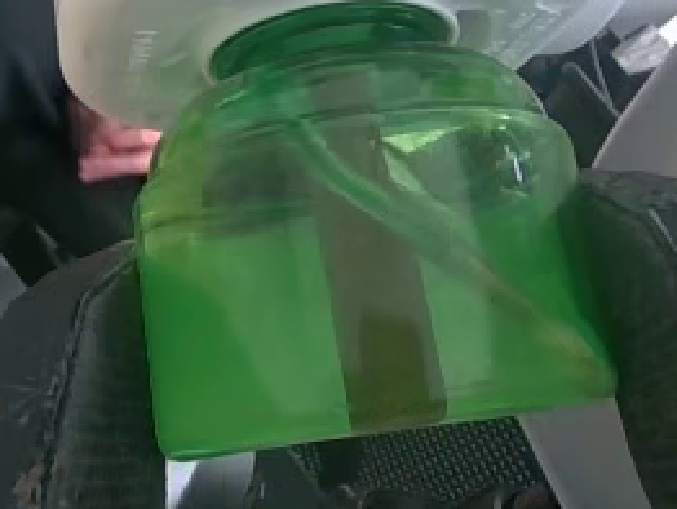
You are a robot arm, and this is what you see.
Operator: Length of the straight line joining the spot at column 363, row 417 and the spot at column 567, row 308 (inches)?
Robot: 0.8 in
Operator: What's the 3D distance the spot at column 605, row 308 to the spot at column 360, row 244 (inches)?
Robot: 0.9 in
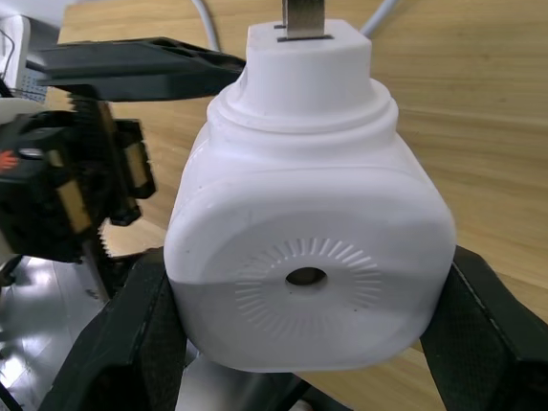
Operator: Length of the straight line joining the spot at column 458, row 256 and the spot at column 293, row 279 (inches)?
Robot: 1.4 in
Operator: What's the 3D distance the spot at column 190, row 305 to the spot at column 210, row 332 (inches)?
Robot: 0.4 in
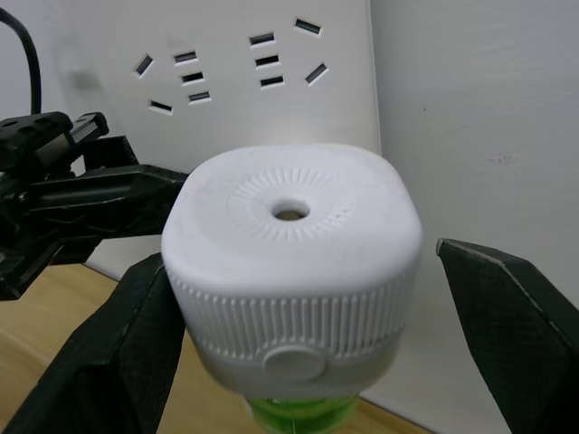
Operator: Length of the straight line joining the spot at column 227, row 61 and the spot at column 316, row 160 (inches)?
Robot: 1.8 in
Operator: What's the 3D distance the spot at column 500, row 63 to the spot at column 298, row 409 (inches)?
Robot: 5.1 in
